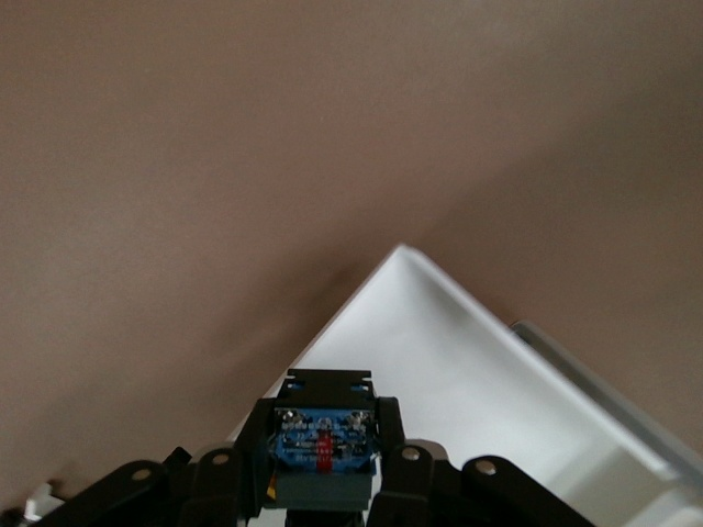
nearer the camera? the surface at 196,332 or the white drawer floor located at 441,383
the white drawer floor located at 441,383
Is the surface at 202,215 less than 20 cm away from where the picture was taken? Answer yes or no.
no
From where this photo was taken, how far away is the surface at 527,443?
30 cm
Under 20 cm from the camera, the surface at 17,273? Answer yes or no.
no
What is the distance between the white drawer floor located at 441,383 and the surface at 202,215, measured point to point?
25 cm
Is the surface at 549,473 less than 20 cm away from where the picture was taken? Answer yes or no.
no
